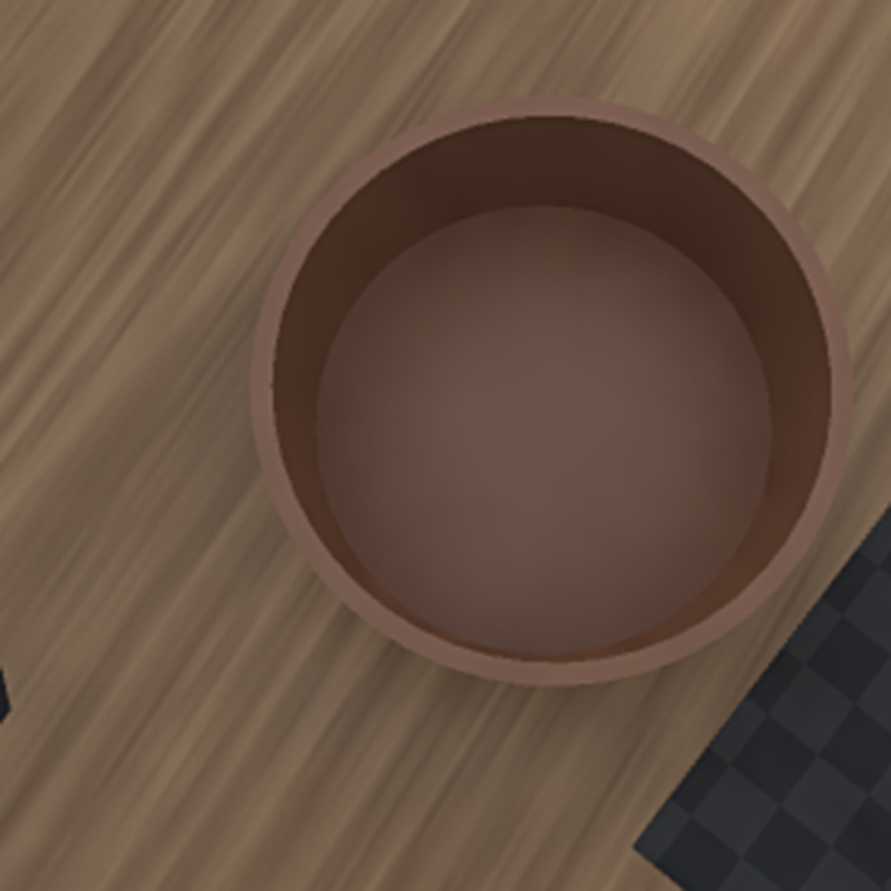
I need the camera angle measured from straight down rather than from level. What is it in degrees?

10°

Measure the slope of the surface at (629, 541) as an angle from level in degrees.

0°

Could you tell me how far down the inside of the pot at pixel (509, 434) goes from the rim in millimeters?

39 millimeters

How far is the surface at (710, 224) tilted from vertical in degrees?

2°

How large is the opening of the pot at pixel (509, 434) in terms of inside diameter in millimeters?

96 millimeters

